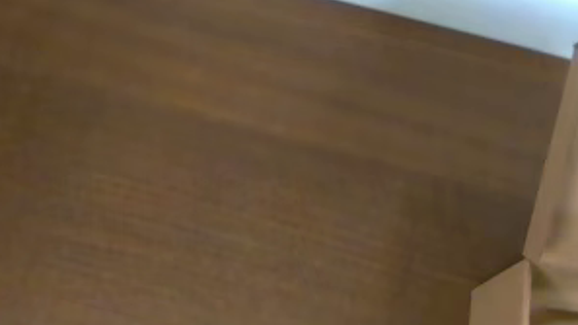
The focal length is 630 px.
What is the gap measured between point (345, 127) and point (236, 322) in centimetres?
18.6

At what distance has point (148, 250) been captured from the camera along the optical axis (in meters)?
0.487

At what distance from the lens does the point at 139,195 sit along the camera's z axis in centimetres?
50.5

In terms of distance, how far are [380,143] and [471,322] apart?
16.2cm

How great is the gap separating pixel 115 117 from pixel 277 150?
5.43 inches

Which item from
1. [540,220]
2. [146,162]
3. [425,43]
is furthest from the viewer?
[425,43]

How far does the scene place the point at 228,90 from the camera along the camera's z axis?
0.548 metres

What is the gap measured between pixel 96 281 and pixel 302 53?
10.26 inches

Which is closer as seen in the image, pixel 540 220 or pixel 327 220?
pixel 540 220

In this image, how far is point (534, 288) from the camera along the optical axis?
444mm

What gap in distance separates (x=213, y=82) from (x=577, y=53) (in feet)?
0.969

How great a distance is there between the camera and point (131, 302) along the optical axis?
1.544ft

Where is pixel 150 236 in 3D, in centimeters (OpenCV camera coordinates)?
(-10.7, 5.7, 49.2)

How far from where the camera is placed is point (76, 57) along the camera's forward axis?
55.2 centimetres

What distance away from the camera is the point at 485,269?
49.7 centimetres

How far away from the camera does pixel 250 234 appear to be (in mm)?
497

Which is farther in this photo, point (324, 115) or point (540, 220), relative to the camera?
point (324, 115)

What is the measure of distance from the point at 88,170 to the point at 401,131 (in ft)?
0.860

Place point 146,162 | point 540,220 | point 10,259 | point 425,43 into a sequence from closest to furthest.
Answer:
1. point 540,220
2. point 10,259
3. point 146,162
4. point 425,43

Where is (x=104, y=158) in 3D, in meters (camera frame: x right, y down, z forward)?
(-0.150, -0.003, 0.515)

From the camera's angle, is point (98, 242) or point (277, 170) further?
point (277, 170)

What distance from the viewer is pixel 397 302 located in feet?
1.583

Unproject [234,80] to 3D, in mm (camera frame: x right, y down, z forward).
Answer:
(-47, -71, 552)
